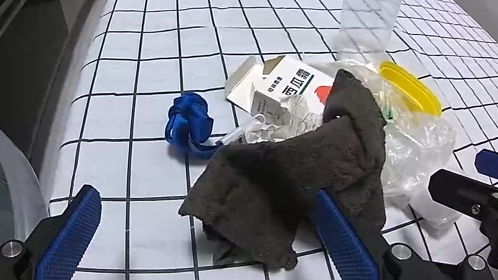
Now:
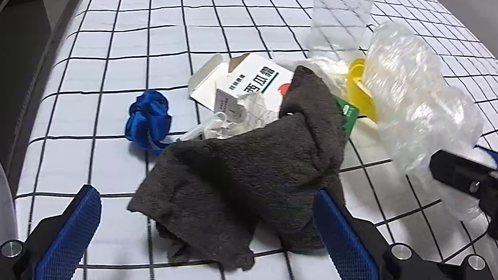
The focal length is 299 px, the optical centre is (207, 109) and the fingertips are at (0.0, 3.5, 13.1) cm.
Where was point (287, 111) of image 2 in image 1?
[334, 114]
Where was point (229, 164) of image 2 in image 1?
[282, 167]
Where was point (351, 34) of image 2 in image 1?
[376, 36]
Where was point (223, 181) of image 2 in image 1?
[273, 183]
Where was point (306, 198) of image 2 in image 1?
[351, 199]
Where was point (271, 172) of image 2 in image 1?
[321, 173]
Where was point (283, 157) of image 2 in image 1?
[332, 159]
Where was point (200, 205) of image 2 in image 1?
[248, 207]
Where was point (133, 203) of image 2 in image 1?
[185, 206]
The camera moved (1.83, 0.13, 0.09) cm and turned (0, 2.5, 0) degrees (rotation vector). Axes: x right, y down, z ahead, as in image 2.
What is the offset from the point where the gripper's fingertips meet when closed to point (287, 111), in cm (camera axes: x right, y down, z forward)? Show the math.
Match in image 1: (334, 114)
Lens distortion: too large to triangulate
Estimated depth ≈ 14.4 cm
Right of the camera = (x − centre x) × depth ÷ focal length = (287 − 207) × 14.4 ÷ 299 = 3.9 cm
Down from the camera = (y − centre y) × depth ÷ focal length = (111 − 109) × 14.4 ÷ 299 = 0.1 cm
From the fingertips = (right, down, depth) − fingertips = (3.9, 0.1, 14.4) − (0.0, 3.5, 13.1) = (3.9, -3.4, 1.3) cm
Is that point where the fingertips would close? no
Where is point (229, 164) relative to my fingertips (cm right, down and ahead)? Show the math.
Match in image 1: (282, 167)
Lens distortion: small
Corrected for the turn = (282, 167) rotated by (0, -2.5, 0) degrees = (268, 166)
Shift in x = 268 − 229 = 39 px
Pixels from centre = 268 − 207 = 61 px
Depth = (focal length × move right − pixels from centre × move ahead) ÷ shift = (299 × 1.83 − 61 × 0.09) ÷ 39 = (547.17 − 5.49) ÷ 39 = 541.68 ÷ 39 = 13.9 cm
Right of the camera = (x − centre x) × depth ÷ focal length = (229 − 207) × 13.9 ÷ 299 = 1.0 cm
Down from the camera = (y − centre y) × depth ÷ focal length = (164 − 109) × 13.9 ÷ 299 = 2.6 cm
From the fingertips = (right, down, depth) − fingertips = (1.0, 2.6, 13.9) − (0.0, 3.5, 13.1) = (1.0, -0.9, 0.8) cm
Is that point where the fingertips would close? maybe
